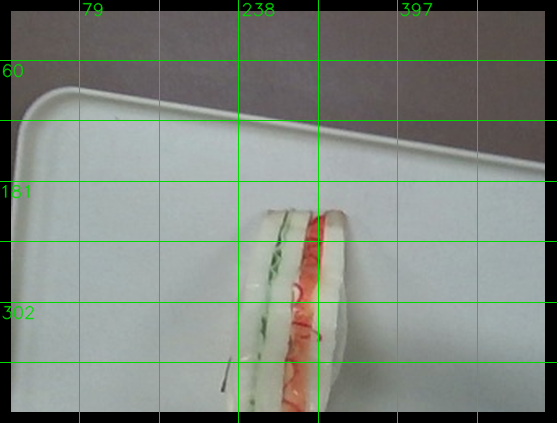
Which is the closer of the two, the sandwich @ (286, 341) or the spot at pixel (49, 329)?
The sandwich @ (286, 341).
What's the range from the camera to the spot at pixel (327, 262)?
Close to 13.3 in.
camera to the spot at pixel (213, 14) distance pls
14.9 in from the camera.
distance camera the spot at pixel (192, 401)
15.0 in.
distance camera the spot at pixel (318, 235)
Maybe 13.9 in.
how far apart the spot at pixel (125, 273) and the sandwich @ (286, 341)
Roughly 5.1 in.
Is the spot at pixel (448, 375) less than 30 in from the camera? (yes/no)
Yes.
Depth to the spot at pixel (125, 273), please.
15.2 in or so.
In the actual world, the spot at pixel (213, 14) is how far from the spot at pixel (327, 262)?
6.2 in
